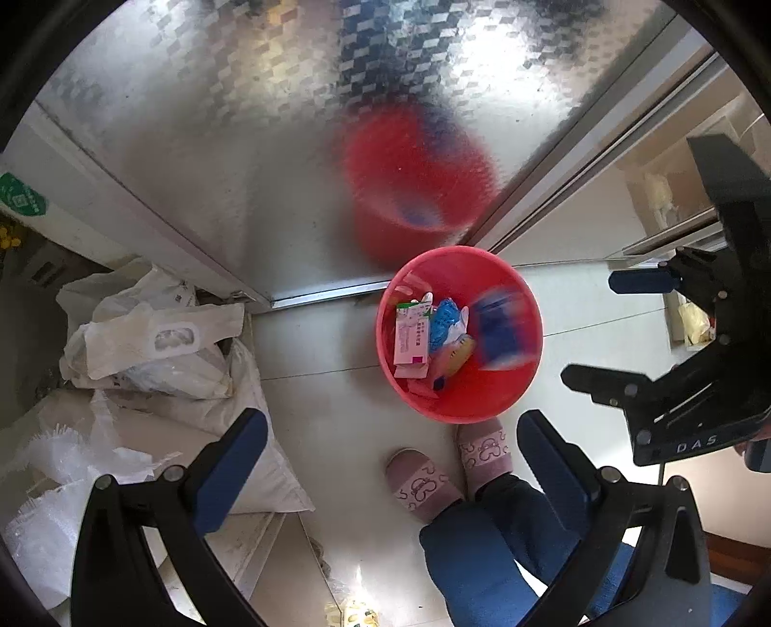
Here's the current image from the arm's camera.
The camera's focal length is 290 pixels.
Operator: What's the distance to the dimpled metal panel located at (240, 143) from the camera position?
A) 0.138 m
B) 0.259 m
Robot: A
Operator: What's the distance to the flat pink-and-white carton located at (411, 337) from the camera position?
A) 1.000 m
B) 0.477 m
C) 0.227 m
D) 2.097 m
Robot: B
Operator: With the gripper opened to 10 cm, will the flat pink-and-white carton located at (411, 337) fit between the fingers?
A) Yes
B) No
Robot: A
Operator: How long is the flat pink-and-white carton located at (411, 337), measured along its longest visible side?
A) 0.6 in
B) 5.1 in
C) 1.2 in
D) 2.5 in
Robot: B
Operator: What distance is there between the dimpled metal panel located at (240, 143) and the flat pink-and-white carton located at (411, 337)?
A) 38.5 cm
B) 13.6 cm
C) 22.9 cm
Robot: A
